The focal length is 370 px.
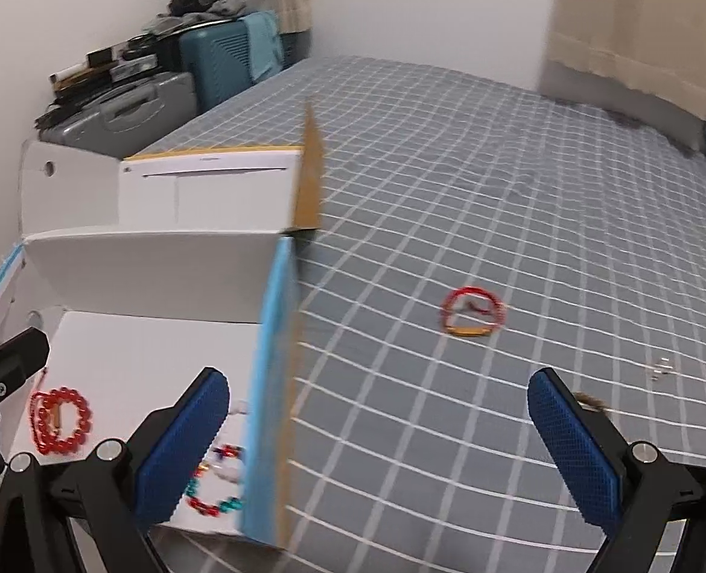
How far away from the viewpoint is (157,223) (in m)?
0.524

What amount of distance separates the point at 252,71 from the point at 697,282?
1.317m

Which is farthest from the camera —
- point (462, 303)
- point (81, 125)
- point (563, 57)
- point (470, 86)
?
point (470, 86)

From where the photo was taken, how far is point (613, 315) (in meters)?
0.393

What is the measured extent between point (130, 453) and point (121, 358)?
349mm

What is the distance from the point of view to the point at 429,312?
0.403 meters

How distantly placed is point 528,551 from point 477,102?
40.00 inches

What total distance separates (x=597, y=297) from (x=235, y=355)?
17.72 inches

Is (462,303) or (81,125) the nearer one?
(462,303)

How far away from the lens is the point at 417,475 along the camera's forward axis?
0.900 ft

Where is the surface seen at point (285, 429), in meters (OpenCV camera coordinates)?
(-0.055, 0.113, 0.276)

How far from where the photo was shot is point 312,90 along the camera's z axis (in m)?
0.979

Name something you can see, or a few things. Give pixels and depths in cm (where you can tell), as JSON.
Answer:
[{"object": "box wall", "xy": [269, 390], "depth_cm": 22.8}, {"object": "red cord bracelet", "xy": [472, 312]}, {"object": "grey checked bedspread", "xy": [493, 238], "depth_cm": 51.3}]

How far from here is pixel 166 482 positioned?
7.0 cm

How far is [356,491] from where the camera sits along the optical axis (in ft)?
0.875

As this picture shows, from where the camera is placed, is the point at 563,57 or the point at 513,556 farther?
the point at 563,57

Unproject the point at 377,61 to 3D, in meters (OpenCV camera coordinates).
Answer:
(0.070, -0.756, 1.086)

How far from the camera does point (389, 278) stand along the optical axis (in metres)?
0.443
